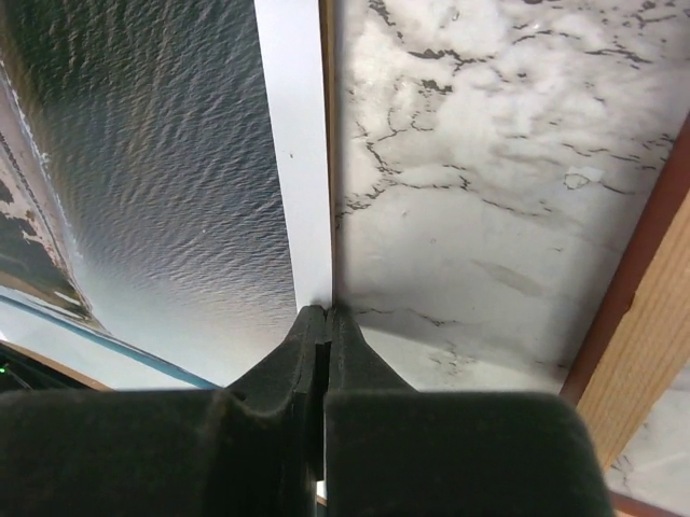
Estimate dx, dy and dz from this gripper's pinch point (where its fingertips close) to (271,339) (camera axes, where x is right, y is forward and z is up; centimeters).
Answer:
(-2.5, 2.4, -1.3)

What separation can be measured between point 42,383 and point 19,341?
0.165 feet

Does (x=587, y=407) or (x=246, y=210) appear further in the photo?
(x=246, y=210)

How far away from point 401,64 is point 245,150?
51 mm

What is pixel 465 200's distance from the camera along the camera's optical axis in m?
0.106

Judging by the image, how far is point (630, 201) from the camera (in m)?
0.091

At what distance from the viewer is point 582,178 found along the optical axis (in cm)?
9.2

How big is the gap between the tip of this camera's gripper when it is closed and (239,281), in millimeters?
37

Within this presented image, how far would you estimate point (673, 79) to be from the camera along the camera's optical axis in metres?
0.076

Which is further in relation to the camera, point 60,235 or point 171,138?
point 60,235

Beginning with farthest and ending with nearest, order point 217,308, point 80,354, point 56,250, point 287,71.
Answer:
point 80,354 → point 56,250 → point 217,308 → point 287,71

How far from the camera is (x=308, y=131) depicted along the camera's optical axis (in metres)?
0.109

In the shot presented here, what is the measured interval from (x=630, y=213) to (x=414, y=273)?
55 millimetres

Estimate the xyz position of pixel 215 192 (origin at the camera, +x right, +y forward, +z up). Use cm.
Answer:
(-4.3, 13.6, 2.2)

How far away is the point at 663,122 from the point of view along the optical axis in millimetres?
80

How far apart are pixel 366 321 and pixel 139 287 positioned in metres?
0.110

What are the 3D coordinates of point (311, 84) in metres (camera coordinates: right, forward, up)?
(-0.009, 0.101, 0.042)

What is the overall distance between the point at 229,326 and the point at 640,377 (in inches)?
5.70

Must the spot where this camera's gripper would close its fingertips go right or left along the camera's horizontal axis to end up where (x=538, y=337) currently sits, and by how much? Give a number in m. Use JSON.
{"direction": "right", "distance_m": 0.061}

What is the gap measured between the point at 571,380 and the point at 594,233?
4.8cm

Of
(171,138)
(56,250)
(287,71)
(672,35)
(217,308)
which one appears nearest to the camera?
(672,35)

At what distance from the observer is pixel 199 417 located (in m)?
0.033

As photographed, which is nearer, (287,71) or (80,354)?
(287,71)

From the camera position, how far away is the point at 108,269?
0.635 feet

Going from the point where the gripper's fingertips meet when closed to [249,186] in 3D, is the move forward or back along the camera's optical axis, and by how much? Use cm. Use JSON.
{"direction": "back", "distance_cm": 2.1}

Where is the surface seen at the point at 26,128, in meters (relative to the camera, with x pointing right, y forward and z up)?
(-0.120, 0.157, 0.050)

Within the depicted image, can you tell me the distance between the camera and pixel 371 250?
0.414 feet
